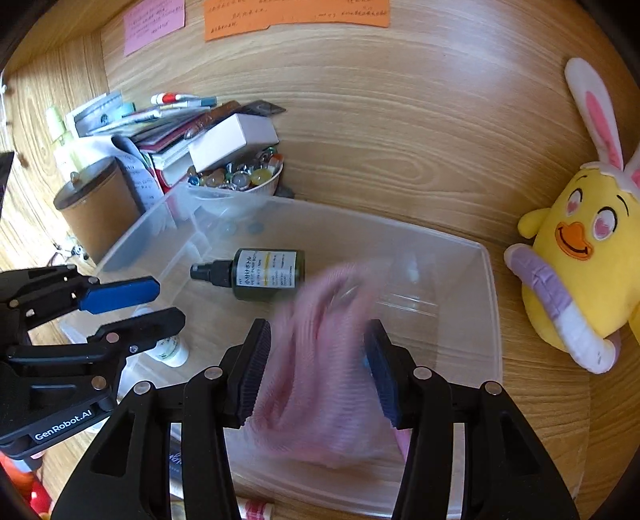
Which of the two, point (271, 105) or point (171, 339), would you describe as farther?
point (271, 105)

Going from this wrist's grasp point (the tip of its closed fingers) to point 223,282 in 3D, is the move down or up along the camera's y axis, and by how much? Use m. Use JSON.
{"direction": "up", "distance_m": 0.024}

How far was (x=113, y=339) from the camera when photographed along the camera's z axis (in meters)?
0.082

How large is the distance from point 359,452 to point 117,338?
0.145 m

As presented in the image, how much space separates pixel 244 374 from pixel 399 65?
0.257 m

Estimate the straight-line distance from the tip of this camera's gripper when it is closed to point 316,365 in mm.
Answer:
23

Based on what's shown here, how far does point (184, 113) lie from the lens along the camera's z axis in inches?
7.57

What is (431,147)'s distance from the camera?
0.210m

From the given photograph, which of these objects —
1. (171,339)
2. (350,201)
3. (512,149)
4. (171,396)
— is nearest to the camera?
(171,396)

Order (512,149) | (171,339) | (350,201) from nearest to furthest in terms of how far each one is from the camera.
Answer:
(171,339) → (512,149) → (350,201)

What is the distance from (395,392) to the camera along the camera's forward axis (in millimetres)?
69

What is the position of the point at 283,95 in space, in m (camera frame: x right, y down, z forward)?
(-0.035, -0.184, 0.219)

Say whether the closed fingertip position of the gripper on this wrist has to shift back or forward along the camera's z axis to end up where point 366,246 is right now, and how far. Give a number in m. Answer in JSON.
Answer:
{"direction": "forward", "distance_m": 0.045}

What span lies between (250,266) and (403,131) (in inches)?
7.59

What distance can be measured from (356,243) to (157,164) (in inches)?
8.46

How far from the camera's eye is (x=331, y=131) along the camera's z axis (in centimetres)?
23.5

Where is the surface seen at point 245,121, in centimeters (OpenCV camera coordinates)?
(-6.6, -13.6, 19.9)

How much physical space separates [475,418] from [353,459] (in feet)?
0.316

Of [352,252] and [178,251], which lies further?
[178,251]

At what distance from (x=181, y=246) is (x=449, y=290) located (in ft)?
0.795

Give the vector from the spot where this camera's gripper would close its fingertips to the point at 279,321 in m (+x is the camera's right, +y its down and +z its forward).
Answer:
(-0.025, 0.001, 0.035)

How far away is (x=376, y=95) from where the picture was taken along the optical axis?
0.628 feet

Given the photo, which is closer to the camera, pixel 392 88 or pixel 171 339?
pixel 171 339

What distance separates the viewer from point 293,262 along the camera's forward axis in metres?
0.170

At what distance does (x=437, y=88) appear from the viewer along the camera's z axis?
16.4cm

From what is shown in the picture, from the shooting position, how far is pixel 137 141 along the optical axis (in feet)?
0.576

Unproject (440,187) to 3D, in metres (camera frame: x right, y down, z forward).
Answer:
(0.137, -0.086, 0.236)
